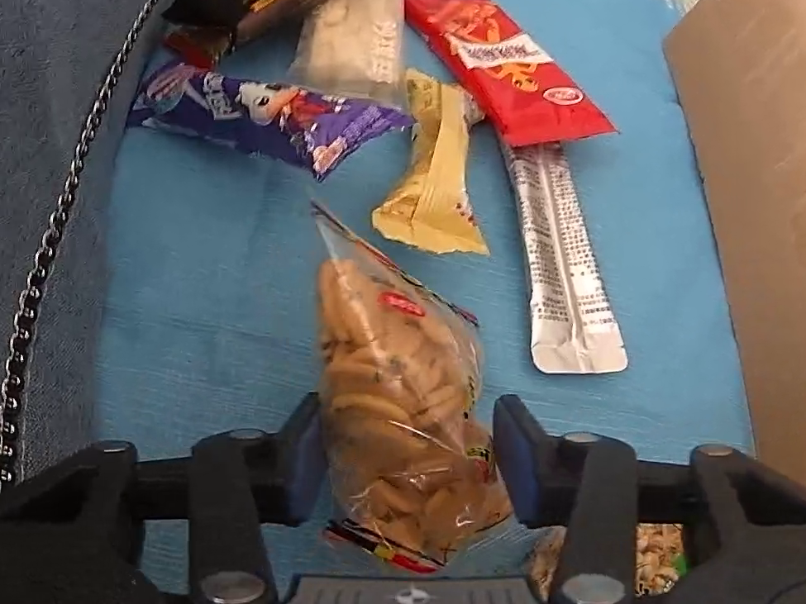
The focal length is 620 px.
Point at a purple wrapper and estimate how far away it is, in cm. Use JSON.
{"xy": [290, 124], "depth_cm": 18.7}
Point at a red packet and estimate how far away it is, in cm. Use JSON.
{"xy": [519, 87], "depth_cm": 28.0}
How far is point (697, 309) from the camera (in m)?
0.276
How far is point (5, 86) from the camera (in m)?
0.104
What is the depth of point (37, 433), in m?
0.124
